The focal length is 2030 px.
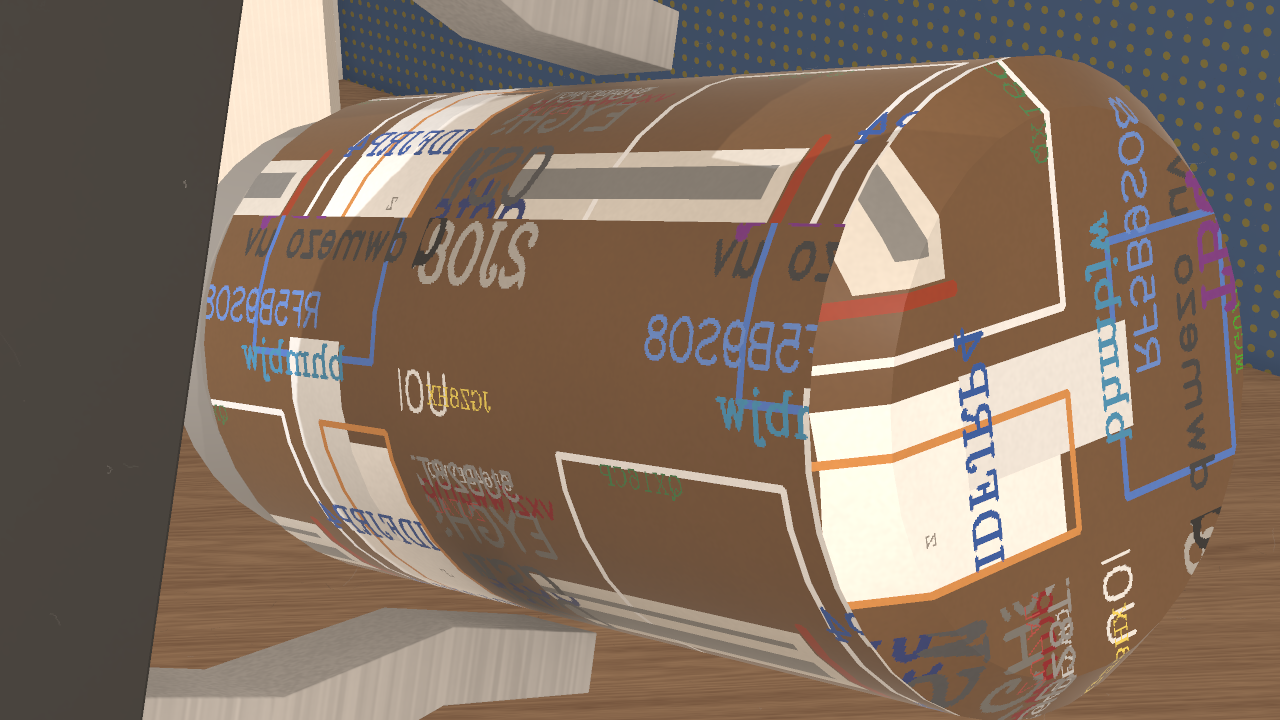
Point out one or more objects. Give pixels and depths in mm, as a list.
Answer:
- jar (745, 364): 220 mm

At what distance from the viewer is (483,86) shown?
143.16 inches

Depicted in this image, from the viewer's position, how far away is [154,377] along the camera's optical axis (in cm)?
21.2

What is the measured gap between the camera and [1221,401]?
0.253 m

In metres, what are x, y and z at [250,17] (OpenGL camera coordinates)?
(-0.557, 0.490, -2.904)

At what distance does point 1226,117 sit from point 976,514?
2.448 metres

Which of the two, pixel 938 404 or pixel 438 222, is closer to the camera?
pixel 938 404

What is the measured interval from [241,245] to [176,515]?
2.040 m

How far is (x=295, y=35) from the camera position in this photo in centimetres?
291.8

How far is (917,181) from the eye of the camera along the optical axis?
21.7 cm

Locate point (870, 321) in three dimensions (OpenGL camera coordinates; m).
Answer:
(0.024, 0.004, -0.213)

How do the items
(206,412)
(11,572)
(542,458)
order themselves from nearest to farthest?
1. (11,572)
2. (542,458)
3. (206,412)

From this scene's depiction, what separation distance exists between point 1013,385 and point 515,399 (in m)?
0.062

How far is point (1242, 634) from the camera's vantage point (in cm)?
202.1

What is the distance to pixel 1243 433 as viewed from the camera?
96.25 inches

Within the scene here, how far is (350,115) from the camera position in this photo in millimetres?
315

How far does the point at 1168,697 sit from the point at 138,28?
1.831 m

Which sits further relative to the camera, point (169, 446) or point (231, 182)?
point (231, 182)
